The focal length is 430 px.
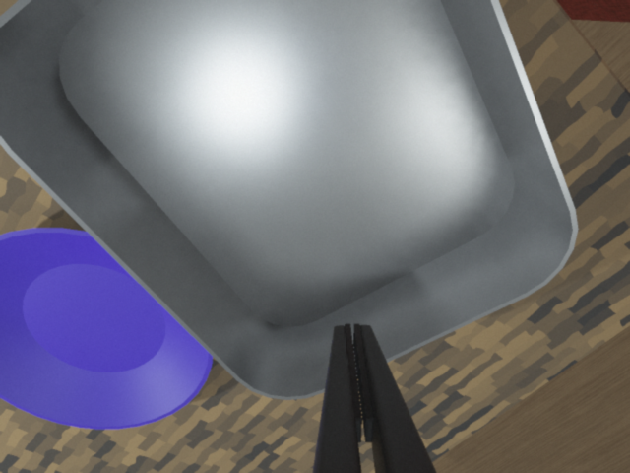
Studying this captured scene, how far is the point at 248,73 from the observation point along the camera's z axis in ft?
0.767

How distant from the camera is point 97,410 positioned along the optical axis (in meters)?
0.329

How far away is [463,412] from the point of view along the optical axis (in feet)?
1.219

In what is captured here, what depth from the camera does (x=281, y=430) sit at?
37.4cm

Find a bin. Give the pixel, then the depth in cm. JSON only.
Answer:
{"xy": [292, 166], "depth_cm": 25.9}

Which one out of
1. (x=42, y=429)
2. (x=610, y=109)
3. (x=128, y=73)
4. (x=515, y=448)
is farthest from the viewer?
(x=515, y=448)

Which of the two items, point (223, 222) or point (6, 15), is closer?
point (6, 15)

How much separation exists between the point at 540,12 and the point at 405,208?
0.127m

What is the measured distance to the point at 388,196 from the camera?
0.889 ft

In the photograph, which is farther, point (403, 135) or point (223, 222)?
point (223, 222)

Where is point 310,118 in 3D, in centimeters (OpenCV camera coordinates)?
(-0.3, -6.7, 24.6)

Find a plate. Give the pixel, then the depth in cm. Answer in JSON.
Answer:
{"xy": [88, 336], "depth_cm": 31.3}

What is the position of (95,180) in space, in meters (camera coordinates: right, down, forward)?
(-0.114, -0.029, 0.225)

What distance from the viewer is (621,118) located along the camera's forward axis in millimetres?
256

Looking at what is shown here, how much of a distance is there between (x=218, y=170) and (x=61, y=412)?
22.5cm

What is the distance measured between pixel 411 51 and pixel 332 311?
17.7 cm

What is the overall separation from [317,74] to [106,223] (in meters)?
0.135

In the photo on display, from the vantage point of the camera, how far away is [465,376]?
35.2 centimetres

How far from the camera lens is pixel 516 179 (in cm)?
26.5
